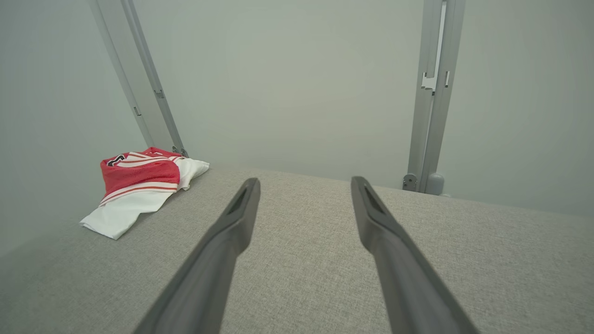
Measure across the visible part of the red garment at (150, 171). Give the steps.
Actual span ≈ 12.9 cm
Edges: (104, 180), (177, 167)
Span in pixels = sqrt((177 - 104)^2 + (180 - 167)^2) = 74 px
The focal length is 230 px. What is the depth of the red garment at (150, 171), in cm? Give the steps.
Depth = focal length * actual span / span in pixels = 230 * 12.9 / 74 = 40.1 cm
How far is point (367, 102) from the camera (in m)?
0.545
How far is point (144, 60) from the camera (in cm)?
82.6
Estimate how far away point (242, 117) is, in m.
0.751
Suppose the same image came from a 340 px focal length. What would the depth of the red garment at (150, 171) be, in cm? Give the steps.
Depth = focal length * actual span / span in pixels = 340 * 12.9 / 74 = 59.3 cm
